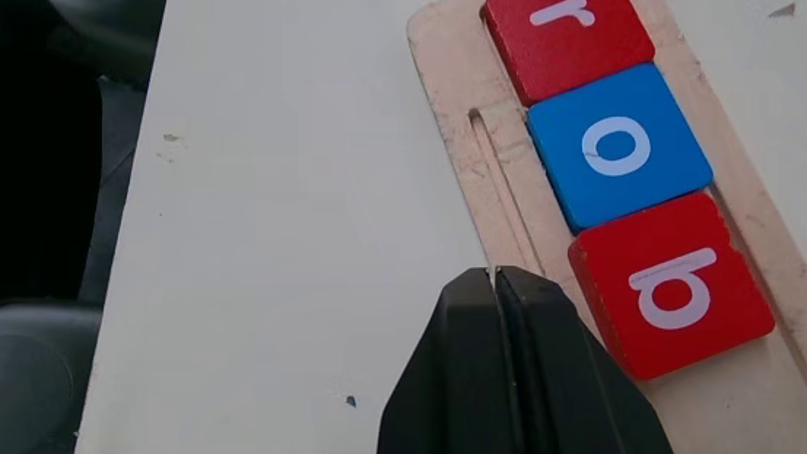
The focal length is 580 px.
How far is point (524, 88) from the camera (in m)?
0.127
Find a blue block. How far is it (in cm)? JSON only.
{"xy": [619, 149], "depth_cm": 11.9}
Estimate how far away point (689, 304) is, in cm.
10.6
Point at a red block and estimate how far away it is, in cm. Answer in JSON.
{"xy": [673, 298], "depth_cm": 10.6}
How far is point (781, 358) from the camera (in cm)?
10.9
